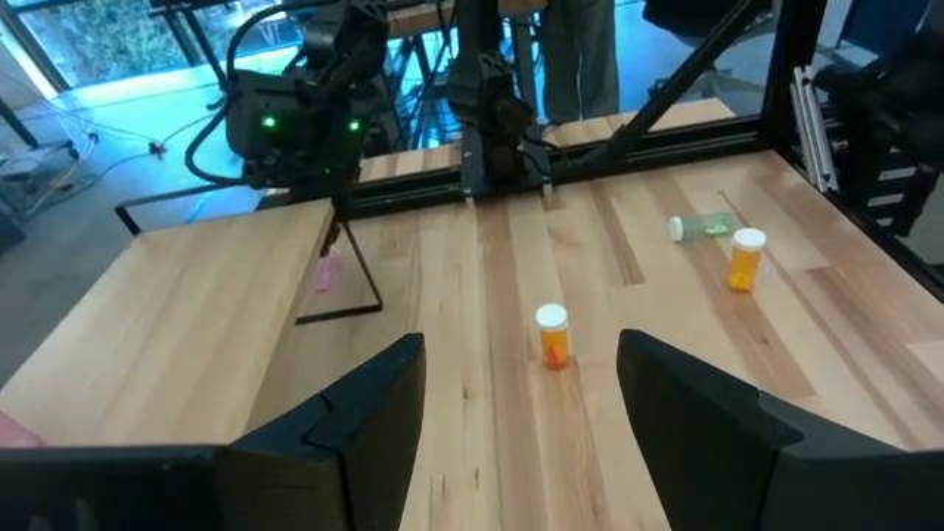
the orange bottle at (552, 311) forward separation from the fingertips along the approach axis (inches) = 11
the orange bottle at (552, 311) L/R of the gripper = right
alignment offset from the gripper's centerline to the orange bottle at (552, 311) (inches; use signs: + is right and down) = 2, 5
